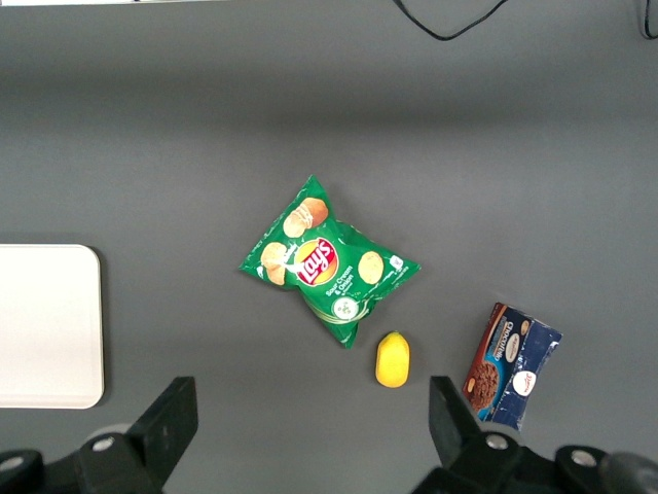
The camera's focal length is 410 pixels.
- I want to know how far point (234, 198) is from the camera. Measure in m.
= 0.592
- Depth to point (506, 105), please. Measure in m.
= 0.590
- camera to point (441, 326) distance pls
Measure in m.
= 0.618
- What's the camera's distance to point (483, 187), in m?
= 0.598
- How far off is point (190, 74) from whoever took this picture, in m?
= 0.578
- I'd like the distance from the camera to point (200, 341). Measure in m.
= 0.609
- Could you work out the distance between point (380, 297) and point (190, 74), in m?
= 0.413
